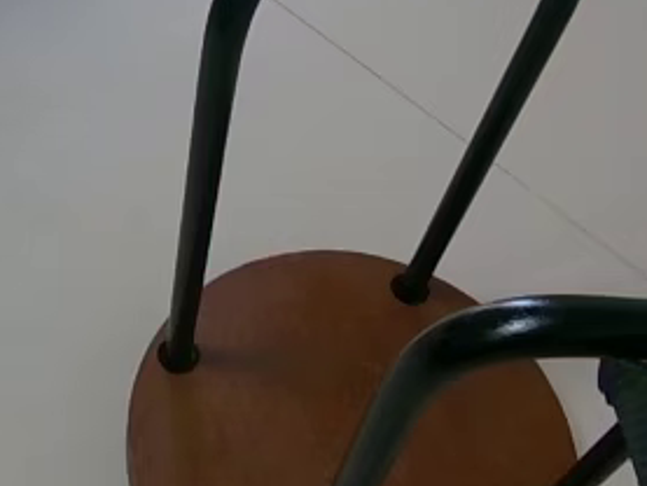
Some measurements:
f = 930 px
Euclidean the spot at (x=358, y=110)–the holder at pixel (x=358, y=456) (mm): 179
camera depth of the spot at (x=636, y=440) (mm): 100
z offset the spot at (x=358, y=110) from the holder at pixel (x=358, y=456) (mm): 165
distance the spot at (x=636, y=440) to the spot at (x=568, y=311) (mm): 15
